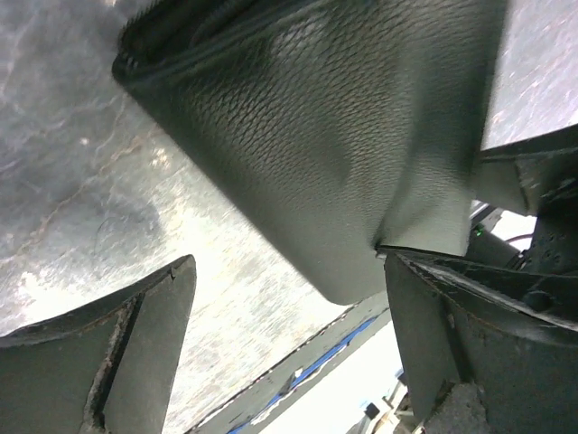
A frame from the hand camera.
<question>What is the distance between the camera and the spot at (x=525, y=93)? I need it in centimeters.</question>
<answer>Maybe 34.3 cm.</answer>
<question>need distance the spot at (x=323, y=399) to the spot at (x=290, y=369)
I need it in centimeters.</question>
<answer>About 17.8 cm.</answer>
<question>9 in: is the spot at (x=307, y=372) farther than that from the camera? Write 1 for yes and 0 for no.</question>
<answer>1</answer>
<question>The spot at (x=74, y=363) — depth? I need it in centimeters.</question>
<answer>I'd estimate 6.8 cm.</answer>
